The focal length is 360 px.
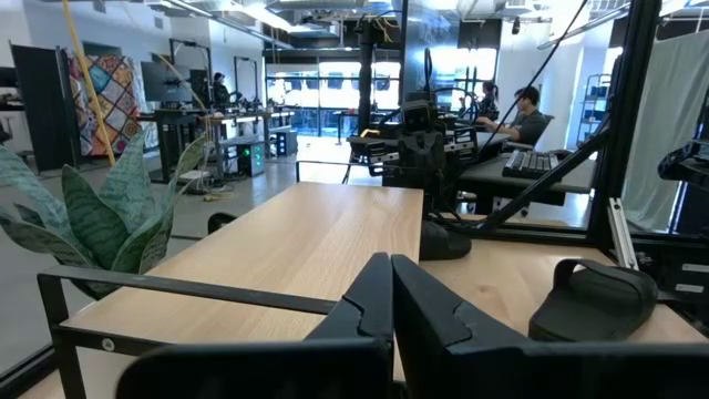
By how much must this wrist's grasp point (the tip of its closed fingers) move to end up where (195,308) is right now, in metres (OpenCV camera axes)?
(-0.107, 0.044, 0.104)

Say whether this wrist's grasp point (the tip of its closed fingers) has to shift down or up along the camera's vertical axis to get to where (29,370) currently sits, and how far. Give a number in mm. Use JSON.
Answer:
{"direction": "down", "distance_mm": 144}

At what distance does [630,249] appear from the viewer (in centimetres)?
62.1

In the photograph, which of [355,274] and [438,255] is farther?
[438,255]

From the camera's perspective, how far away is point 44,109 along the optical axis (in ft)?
11.127

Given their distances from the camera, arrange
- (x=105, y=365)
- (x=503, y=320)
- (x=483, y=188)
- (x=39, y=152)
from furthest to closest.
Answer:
1. (x=39, y=152)
2. (x=483, y=188)
3. (x=503, y=320)
4. (x=105, y=365)

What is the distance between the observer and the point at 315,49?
416.1 centimetres

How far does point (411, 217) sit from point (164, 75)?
4.063 meters

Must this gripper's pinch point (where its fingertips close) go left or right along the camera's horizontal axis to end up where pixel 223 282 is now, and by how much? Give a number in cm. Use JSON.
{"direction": "left", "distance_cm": 10.3}

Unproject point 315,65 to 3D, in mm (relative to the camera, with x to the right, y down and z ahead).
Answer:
(-496, -1610, 4192)

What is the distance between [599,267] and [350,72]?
3961mm

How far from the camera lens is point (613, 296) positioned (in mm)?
459

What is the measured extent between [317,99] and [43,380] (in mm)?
4118

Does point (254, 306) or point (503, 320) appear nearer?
point (254, 306)

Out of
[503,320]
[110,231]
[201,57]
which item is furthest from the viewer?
[201,57]

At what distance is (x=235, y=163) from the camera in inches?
160.71

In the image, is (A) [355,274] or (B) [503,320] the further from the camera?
(B) [503,320]

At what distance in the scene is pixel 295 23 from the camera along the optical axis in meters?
4.245

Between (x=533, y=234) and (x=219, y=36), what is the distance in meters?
4.587

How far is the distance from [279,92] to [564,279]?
4271 mm

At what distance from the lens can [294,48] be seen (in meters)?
4.204

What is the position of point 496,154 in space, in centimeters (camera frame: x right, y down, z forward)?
(50.0, -17.5, 128.3)

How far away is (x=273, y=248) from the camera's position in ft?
0.989

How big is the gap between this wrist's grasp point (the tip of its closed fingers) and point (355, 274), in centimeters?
15.7

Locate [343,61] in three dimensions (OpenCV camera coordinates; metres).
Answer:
(-0.156, -1.636, 4.126)

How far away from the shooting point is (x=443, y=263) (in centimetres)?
62.4

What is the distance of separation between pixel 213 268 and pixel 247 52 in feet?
15.486
